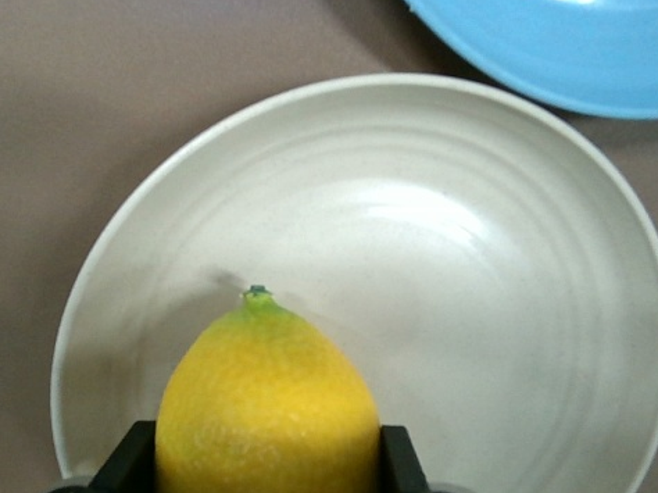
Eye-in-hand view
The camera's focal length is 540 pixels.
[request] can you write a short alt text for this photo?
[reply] a gripper holds a yellow lemon over a pale plate, with part of a blue dish in the corner.
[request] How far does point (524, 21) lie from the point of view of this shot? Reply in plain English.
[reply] Somewhere near 165 millimeters.
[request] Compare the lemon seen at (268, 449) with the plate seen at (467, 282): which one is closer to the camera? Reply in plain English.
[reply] The lemon is closest.
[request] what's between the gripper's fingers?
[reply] a lemon
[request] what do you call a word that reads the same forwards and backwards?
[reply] it's called a palindrome, like 'level'.
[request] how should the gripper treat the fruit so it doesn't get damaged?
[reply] grip it gently but firmly around its sides, so it doesn't slip or bruise.
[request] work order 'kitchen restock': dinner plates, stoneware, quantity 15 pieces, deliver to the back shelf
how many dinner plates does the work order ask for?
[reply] the work order asks for 15 pieces.
